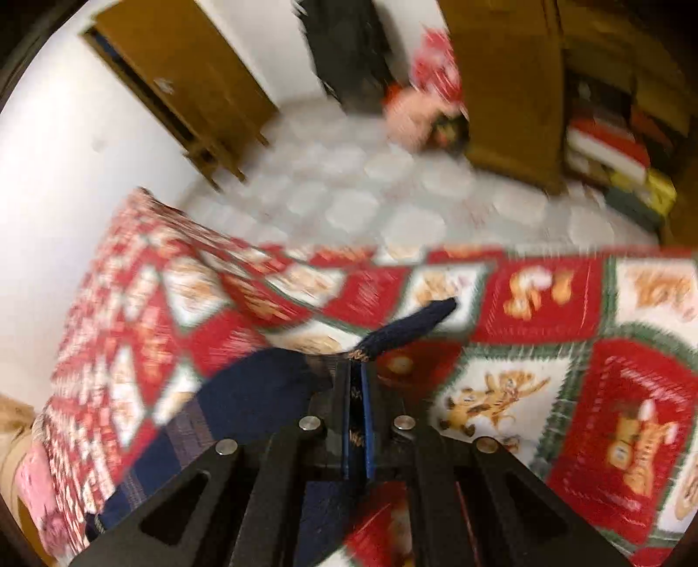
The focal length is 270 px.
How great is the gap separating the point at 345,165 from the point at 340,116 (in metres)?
0.636

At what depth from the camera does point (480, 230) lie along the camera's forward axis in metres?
0.766

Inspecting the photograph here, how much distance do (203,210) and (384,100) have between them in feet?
4.441

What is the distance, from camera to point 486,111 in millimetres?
611

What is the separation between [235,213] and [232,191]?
295mm

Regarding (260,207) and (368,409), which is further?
(260,207)

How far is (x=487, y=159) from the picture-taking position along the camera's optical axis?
0.789 m

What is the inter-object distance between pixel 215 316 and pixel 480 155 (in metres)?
0.987

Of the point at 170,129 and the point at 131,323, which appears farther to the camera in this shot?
the point at 170,129

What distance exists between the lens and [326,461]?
66mm

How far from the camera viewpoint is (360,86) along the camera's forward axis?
1106mm

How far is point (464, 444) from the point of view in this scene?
6.9 cm

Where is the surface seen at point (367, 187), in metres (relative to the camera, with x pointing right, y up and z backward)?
(0.063, 0.465, -1.036)

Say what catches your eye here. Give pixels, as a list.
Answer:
- sleeve cuff [410,327]

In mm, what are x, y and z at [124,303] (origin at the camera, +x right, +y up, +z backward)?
(-397, -5, -344)

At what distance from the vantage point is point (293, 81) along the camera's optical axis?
152.1cm

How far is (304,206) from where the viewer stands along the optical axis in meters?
1.136

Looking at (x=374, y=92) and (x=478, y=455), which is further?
(x=374, y=92)
